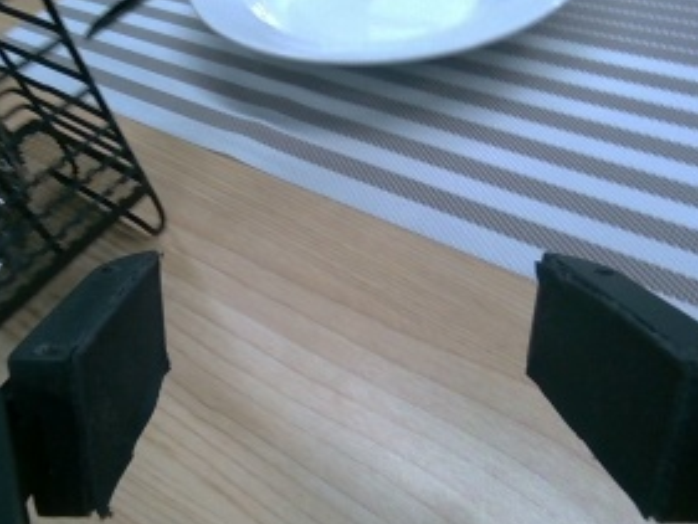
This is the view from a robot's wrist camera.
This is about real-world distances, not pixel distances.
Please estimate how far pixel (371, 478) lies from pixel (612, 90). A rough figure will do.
Close to 21cm.
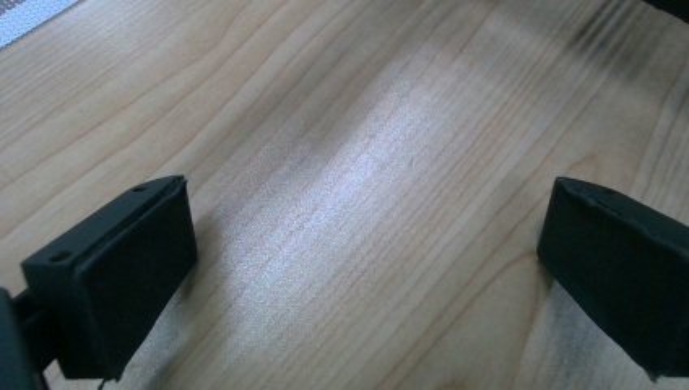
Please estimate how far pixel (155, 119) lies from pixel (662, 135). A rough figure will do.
Close to 21cm.
